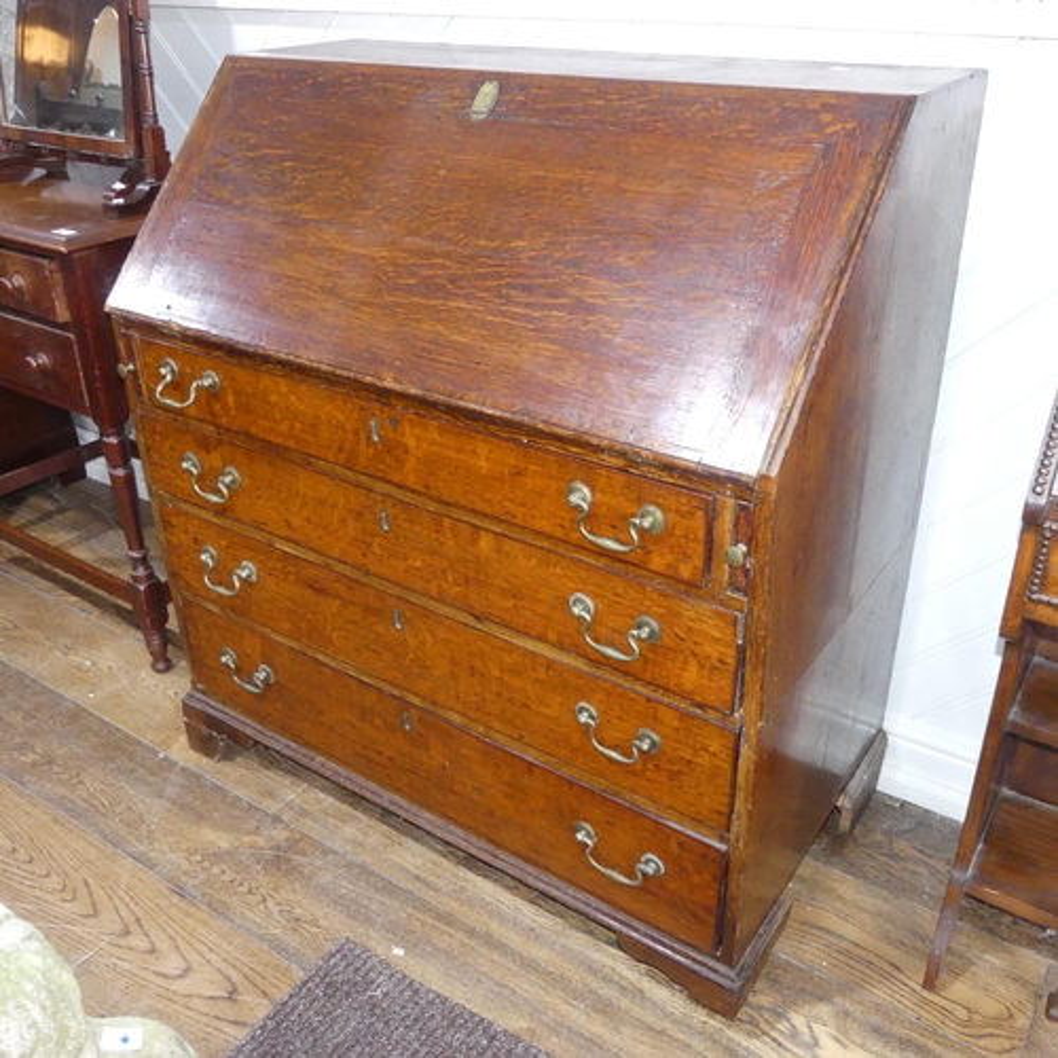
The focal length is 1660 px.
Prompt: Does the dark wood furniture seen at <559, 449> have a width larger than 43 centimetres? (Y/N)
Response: Y

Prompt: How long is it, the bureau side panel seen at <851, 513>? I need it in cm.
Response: approximately 104 centimetres

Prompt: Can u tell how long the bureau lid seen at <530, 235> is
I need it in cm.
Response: approximately 79 centimetres

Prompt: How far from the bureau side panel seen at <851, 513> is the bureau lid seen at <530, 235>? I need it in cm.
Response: approximately 49 centimetres

